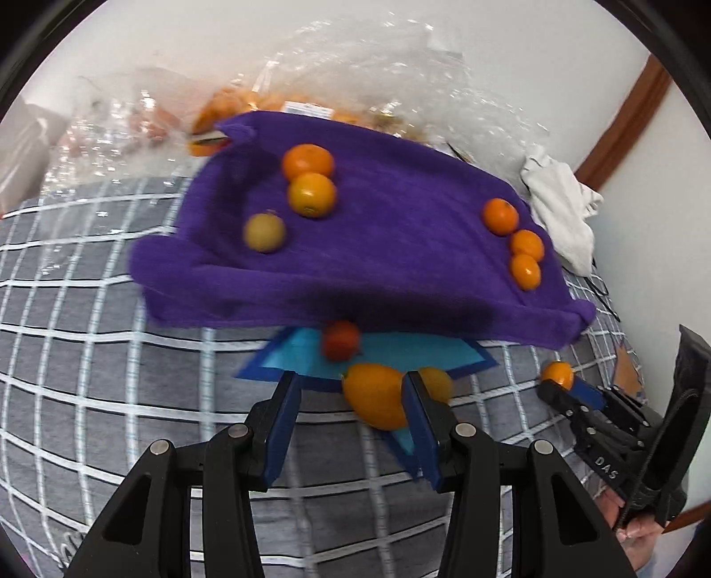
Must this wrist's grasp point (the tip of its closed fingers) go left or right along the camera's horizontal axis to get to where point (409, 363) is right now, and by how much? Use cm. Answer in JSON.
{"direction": "right", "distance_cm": 3.6}

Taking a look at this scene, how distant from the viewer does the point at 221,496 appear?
0.159 feet

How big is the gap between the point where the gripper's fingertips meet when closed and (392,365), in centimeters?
3.9

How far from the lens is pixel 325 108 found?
0.249 meters

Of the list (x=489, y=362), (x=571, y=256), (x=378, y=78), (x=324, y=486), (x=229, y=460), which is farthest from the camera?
(x=571, y=256)

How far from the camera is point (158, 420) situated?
0.102 meters

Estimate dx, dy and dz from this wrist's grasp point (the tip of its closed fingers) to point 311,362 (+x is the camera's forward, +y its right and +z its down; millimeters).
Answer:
(16, -22, -6)

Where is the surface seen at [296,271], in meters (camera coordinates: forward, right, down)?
(0.167, -0.034, -0.023)

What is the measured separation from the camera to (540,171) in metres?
0.329

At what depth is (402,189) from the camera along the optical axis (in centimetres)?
25.2

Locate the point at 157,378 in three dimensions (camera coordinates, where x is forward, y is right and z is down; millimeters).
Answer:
(112, -100, 36)

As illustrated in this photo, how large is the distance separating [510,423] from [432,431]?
13.5 centimetres

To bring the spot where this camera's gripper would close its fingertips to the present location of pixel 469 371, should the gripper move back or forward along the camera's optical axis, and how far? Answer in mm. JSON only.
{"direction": "forward", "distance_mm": 45}

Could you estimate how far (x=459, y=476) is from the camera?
62mm

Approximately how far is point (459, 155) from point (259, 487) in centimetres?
38.4

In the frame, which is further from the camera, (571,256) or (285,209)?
(571,256)

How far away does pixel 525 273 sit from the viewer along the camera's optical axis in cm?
22.2

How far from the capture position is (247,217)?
6.97 inches

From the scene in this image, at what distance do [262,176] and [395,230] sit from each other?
12.0 centimetres

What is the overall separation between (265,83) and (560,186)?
42.8 centimetres

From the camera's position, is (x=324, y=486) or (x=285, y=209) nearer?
(x=324, y=486)

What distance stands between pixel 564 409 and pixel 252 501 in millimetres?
216

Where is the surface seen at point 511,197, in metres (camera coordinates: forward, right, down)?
(0.290, 0.208, -0.145)

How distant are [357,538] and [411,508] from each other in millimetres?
34

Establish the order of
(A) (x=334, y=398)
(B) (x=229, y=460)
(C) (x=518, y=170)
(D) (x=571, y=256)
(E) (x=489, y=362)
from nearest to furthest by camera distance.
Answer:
(B) (x=229, y=460) < (A) (x=334, y=398) < (E) (x=489, y=362) < (D) (x=571, y=256) < (C) (x=518, y=170)

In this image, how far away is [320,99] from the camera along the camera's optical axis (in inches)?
10.16

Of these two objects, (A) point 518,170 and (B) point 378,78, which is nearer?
(B) point 378,78
